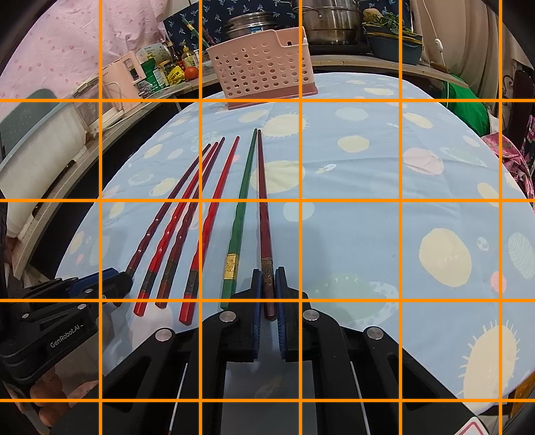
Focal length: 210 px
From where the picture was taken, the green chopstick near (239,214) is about 170mm away.
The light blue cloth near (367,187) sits 157mm from the camera.
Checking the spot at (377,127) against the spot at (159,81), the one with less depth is the spot at (377,127).
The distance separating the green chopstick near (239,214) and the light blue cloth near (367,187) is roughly 110mm.
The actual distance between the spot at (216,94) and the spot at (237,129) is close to 372mm.
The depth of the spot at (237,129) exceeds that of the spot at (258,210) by 119mm.
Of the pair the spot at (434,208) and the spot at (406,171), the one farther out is the spot at (406,171).
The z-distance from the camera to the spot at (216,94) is 534mm.
